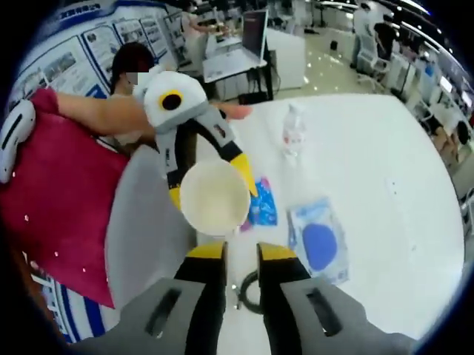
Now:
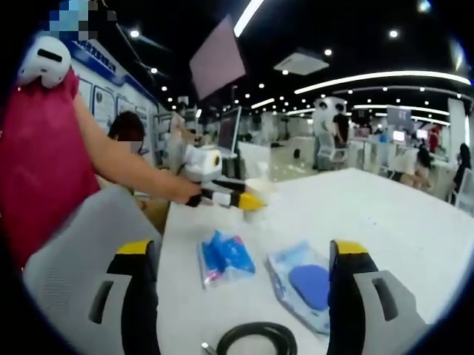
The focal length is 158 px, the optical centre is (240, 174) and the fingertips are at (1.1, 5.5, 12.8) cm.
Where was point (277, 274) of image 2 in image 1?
[294, 229]
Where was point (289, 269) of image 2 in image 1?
[305, 225]
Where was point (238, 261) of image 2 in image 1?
[263, 209]
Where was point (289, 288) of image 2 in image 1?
[301, 243]
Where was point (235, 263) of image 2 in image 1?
[260, 214]
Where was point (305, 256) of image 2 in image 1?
[322, 214]
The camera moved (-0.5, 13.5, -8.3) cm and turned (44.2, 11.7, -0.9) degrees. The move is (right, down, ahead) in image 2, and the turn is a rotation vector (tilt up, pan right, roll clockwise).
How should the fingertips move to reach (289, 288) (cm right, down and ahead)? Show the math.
Match in image 1: (301, 243)
Lens distortion: large, but it mostly cancels out here
Without the rotation = (301, 243) rotated by (-44.2, -11.7, 0.9) degrees = (314, 528)
Shift in y = 528 - 288 = 240 px
Pixels from centre = 528 - 174 = 354 px
Depth = (focal length * move down - pixels from centre * move ahead) / shift = (158 * 13.5 - 354 * (-8.3)) / 240 = (2133 - (-2938.2)) / 240 = 5071.2 / 240 = 21.1 cm
Right of the camera ~ 8.6 cm
Down from the camera ~ 19.7 cm
Offset = (right, down, depth) - fingertips = (8.6, 19.7, 21.1) - (1.1, 5.5, 12.8) = (7.5, 14.2, 8.3) cm
Is that point where the fingertips would close? no
